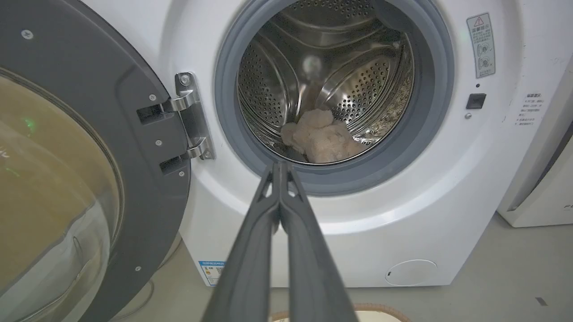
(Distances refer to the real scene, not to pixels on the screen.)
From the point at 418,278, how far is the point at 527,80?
0.46 meters

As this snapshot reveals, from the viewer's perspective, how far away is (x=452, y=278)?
0.50 metres

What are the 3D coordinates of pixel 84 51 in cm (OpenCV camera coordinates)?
(-19.5, -10.3, 20.6)

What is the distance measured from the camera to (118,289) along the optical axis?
1.001 ft

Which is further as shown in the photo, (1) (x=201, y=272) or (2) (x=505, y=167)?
(1) (x=201, y=272)

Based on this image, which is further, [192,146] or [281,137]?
[281,137]

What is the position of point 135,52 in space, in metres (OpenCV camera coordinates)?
(-0.173, -0.121, 0.250)

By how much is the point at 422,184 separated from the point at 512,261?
1.630ft

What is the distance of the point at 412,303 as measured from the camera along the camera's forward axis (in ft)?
1.69

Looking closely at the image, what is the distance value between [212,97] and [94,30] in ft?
0.49

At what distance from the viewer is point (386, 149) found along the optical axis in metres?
0.40

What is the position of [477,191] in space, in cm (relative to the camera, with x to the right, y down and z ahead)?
(32.7, 6.0, 36.0)

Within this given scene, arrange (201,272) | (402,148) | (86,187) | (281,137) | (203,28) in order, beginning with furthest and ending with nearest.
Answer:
(281,137) > (201,272) > (402,148) > (203,28) > (86,187)

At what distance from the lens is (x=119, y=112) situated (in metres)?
0.24

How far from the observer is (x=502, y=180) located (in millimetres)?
348

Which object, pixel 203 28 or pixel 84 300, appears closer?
pixel 84 300

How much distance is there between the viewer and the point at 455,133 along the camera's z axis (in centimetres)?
33.2

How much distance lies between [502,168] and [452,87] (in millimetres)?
164

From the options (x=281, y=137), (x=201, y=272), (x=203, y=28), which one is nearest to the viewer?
(x=203, y=28)

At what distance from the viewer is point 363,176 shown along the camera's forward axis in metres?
0.39

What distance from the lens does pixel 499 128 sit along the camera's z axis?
0.30 meters

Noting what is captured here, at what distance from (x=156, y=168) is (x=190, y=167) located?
6.3 centimetres

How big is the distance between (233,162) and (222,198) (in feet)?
0.24
